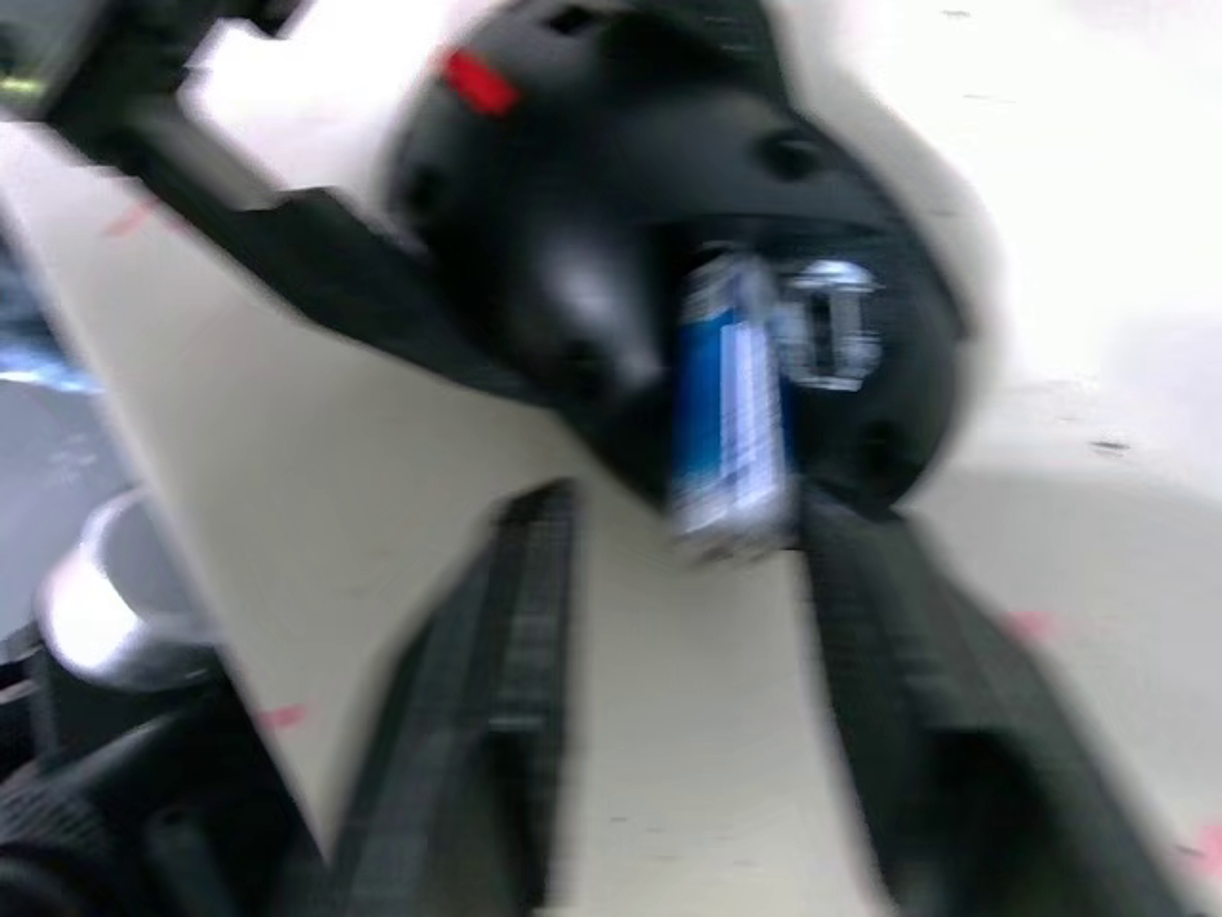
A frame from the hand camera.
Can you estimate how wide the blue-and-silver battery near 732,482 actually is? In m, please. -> 0.014 m
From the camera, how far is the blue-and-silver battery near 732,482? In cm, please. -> 9.0 cm
